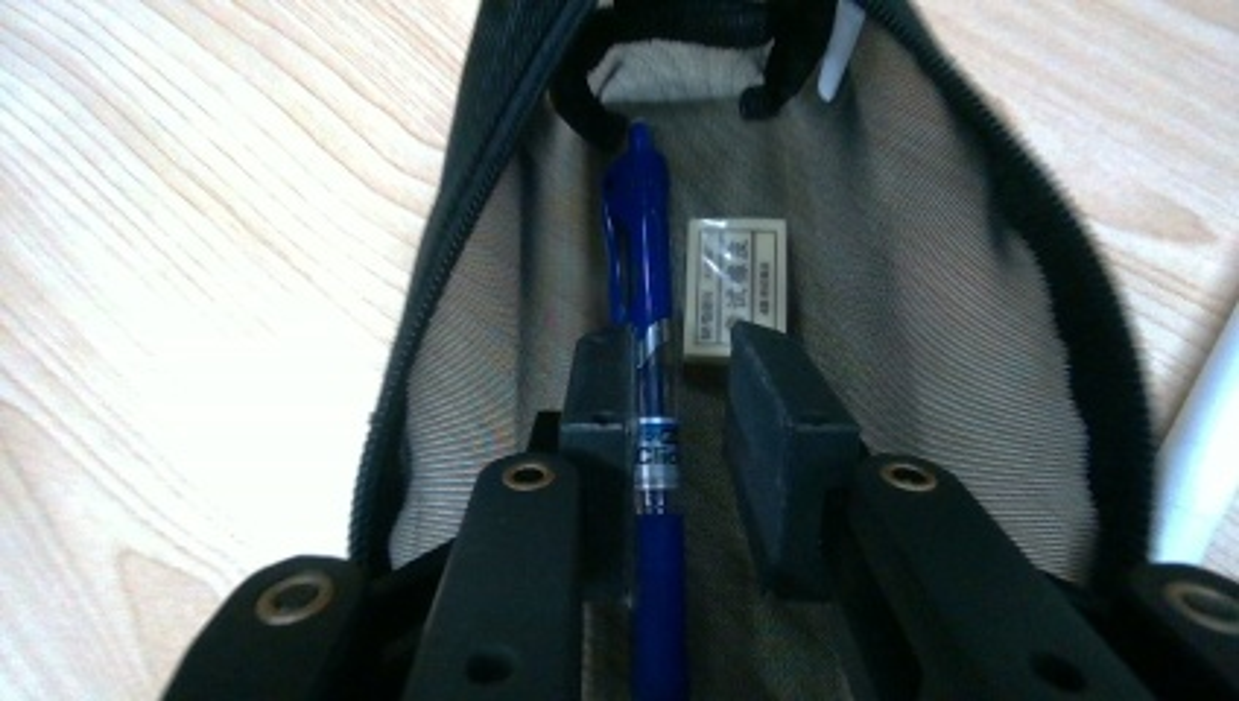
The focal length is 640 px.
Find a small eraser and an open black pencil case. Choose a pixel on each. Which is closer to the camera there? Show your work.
Small eraser: at (734, 287), depth ≈ 14.1 cm
Open black pencil case: at (483, 162), depth ≈ 7.4 cm
Comparison: 7.4 < 14.1
Closer: open black pencil case
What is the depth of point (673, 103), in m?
0.168
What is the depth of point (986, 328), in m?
0.146
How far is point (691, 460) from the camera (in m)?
0.144
